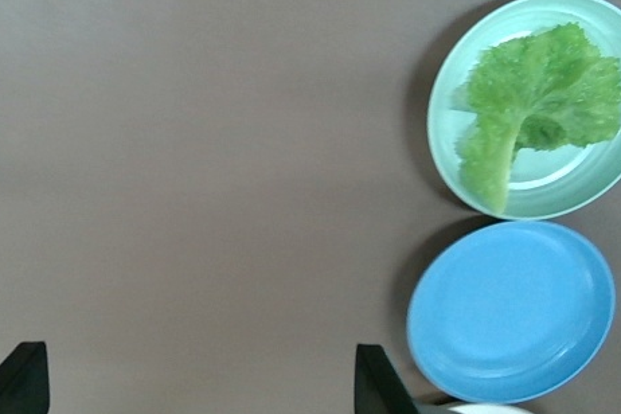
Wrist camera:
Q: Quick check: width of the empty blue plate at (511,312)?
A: ~20.1 cm
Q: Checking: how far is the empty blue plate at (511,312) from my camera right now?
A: ~51.9 cm
